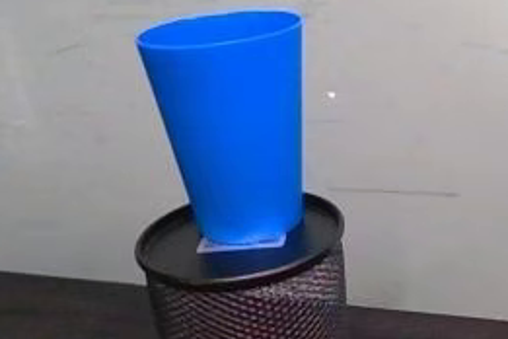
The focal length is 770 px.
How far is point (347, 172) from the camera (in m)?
0.711
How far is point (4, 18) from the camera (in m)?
0.757
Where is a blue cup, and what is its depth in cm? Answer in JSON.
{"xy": [222, 71], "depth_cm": 26.9}
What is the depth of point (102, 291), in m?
0.480
